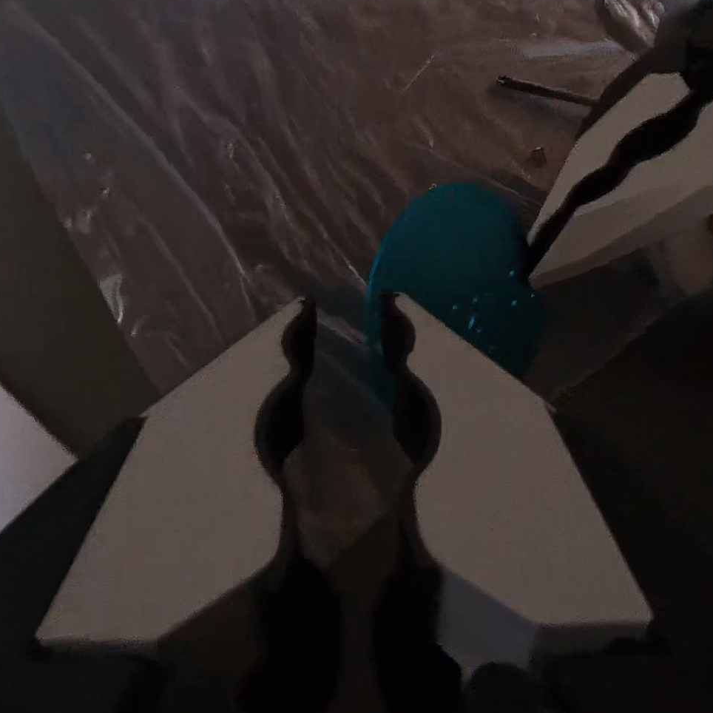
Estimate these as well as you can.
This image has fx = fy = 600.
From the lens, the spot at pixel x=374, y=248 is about 20 centimetres away.
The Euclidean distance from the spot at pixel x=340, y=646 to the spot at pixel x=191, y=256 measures 11 centimetres.
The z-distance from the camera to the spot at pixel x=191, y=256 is 17 centimetres.
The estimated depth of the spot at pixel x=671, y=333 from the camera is 26 centimetres.
